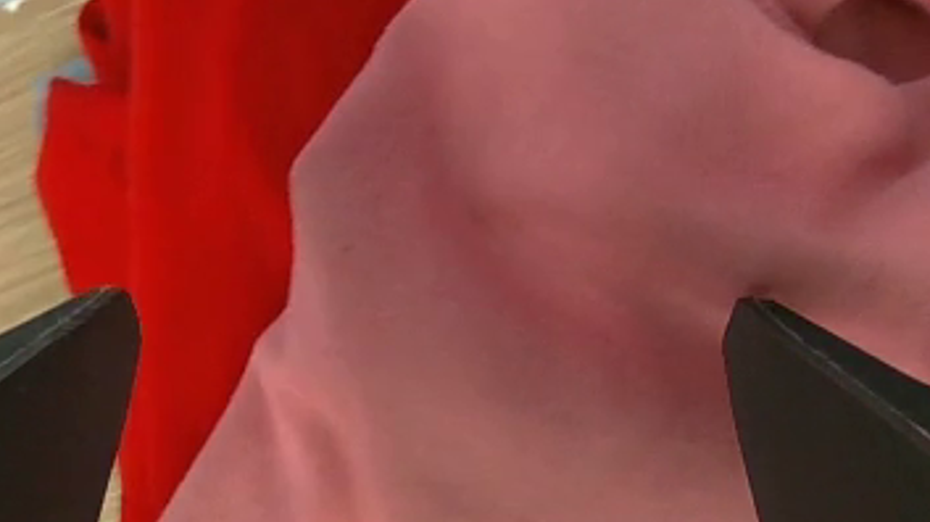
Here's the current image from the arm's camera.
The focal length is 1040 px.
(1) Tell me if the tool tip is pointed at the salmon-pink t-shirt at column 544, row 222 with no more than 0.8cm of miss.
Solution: no
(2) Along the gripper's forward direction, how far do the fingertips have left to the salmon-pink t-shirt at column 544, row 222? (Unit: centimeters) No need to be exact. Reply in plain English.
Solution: It's 2cm.
